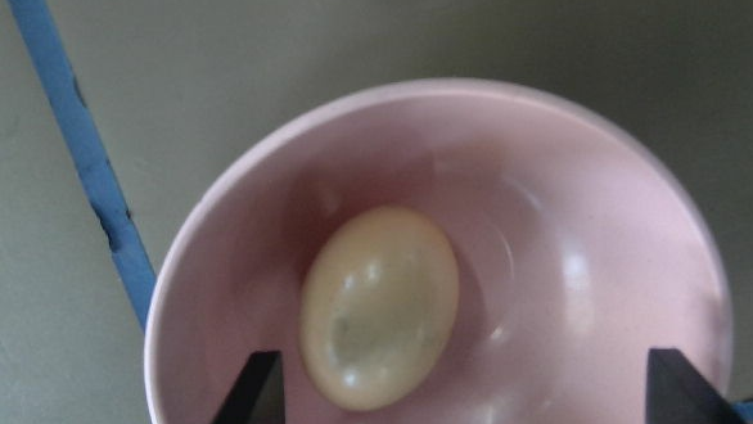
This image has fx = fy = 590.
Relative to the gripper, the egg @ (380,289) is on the left.
